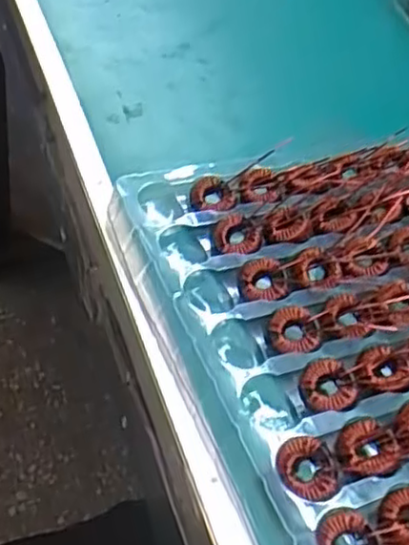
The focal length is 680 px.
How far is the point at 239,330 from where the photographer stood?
0.35 m

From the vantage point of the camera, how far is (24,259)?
1.23 meters

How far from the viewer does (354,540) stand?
0.29 metres

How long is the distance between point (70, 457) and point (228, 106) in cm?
72.4

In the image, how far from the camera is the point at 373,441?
32.1cm

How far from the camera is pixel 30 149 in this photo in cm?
115.4

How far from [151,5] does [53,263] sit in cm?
70.2

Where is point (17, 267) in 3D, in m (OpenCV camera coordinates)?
(-0.347, -0.009, 1.227)

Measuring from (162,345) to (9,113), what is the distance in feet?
2.83

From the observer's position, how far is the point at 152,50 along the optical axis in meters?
0.54

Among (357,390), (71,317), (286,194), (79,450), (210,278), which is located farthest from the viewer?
(71,317)

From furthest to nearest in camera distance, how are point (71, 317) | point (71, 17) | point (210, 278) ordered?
point (71, 317) > point (71, 17) > point (210, 278)

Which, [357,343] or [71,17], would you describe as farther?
[71,17]

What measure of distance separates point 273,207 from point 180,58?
0.20 meters

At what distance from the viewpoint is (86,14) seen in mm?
556

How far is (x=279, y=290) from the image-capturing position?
36.9 centimetres

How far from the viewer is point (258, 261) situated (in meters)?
0.38

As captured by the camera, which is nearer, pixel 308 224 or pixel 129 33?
pixel 308 224

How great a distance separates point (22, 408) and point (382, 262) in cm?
83.7

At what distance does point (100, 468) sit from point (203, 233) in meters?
0.78

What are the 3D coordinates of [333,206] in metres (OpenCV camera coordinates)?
(0.077, -0.040, 0.415)

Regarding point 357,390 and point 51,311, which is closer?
point 357,390

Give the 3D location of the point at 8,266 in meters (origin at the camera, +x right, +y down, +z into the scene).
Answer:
(-0.366, -0.011, 1.232)
